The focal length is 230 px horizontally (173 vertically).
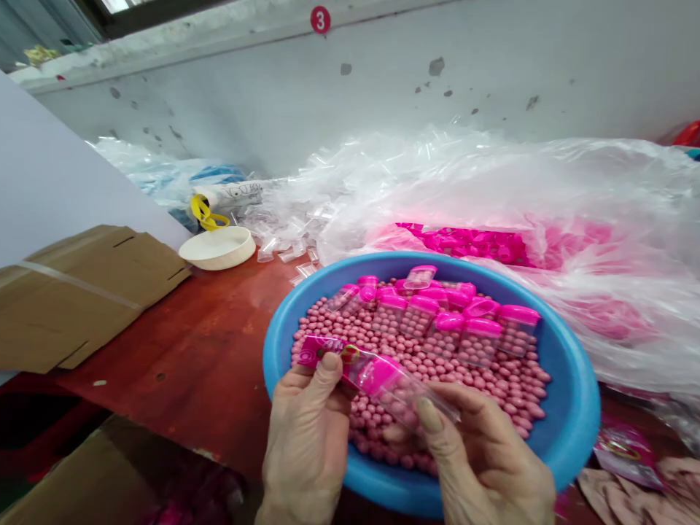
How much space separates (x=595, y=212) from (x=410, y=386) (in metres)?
0.38

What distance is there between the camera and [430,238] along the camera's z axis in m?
0.43

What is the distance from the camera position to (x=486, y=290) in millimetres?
326

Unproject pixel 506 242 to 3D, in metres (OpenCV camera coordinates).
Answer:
(0.294, -0.051, 0.435)

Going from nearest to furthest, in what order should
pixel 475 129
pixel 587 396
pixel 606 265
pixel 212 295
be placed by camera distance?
pixel 587 396 → pixel 606 265 → pixel 212 295 → pixel 475 129

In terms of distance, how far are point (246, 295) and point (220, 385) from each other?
0.685 ft

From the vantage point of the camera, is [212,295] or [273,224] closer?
[212,295]

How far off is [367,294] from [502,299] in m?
0.18

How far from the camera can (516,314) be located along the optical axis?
0.904 ft

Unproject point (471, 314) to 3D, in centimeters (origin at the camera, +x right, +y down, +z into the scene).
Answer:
(14.6, 8.3, 27.9)

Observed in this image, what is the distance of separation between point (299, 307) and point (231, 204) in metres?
0.54

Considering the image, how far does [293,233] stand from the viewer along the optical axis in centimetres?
58.1

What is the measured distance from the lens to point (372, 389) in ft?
0.56

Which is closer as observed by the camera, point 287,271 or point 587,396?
point 587,396

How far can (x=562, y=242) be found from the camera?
1.062ft

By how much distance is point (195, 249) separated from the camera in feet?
1.88

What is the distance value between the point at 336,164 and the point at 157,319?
0.62m

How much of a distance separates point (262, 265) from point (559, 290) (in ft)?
1.76

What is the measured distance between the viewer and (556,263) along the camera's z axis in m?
0.32

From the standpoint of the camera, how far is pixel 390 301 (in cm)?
33.3

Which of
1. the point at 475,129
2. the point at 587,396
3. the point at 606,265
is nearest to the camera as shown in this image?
the point at 587,396

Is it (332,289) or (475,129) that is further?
(475,129)

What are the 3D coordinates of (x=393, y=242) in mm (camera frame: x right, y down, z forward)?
(75, -47, 398)
